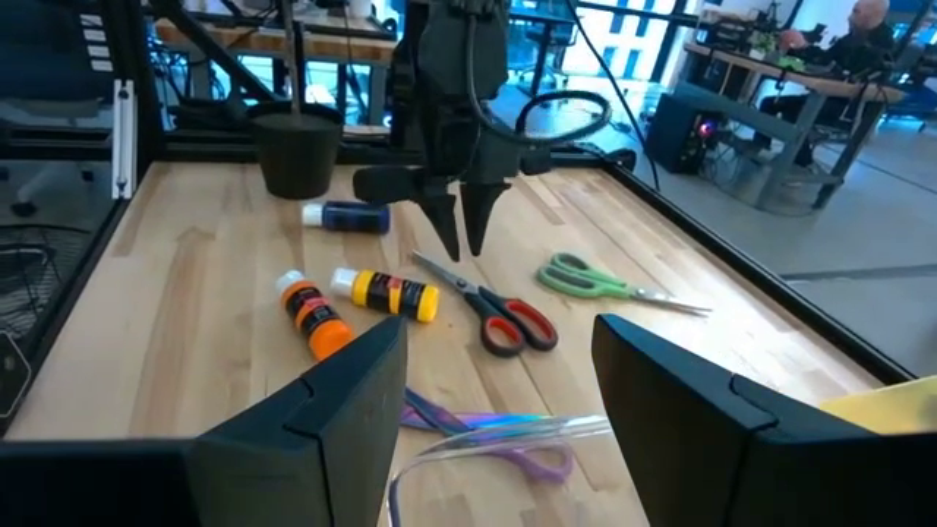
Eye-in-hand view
If the gripper must move away from the green-handled scissors @ <567, 275>, should it shift right or left in this view?
[1] right
[2] left
-> 2
Would the green-handled scissors @ <567, 275> need a longer hook than the purple scissors @ <437, 417> to pull it in to the camera?
[1] no
[2] yes
-> 2
If you scatter-plot the objects' pixel coordinates on matplotlib's default y-up axes without inverting them, which of the green-handled scissors @ <567, 275> or the purple scissors @ <437, 417> is plotted higher?
[1] the green-handled scissors
[2] the purple scissors
-> 2
If the camera faces along -z, as in OpenGL, which would have the larger z coordinate, the green-handled scissors @ <567, 275> or the purple scissors @ <437, 417>?
[1] the green-handled scissors
[2] the purple scissors
-> 2
